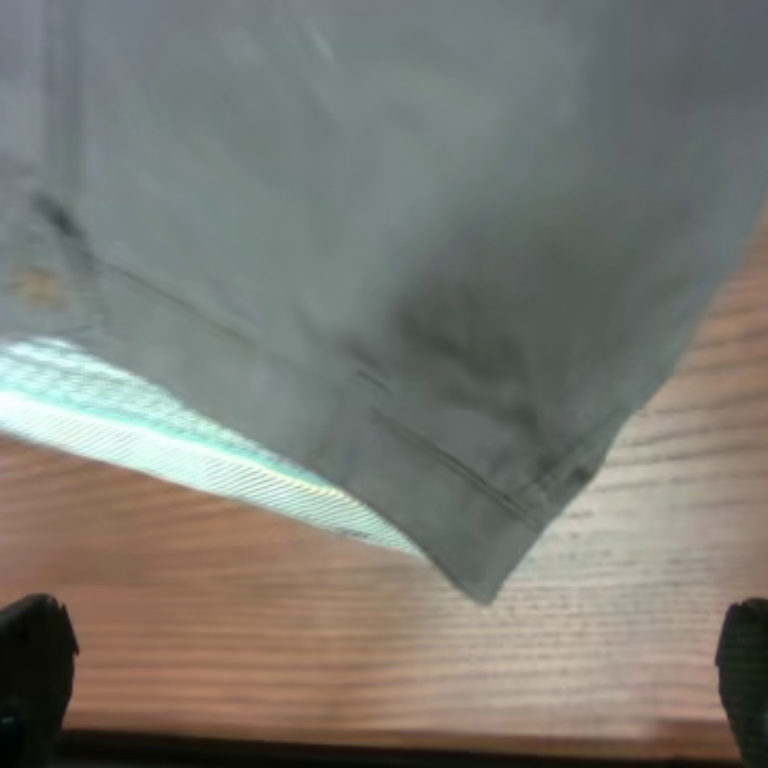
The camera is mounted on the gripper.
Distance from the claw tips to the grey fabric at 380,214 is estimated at 15 cm.
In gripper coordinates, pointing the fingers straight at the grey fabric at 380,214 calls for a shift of 1 cm left and 3 cm up.
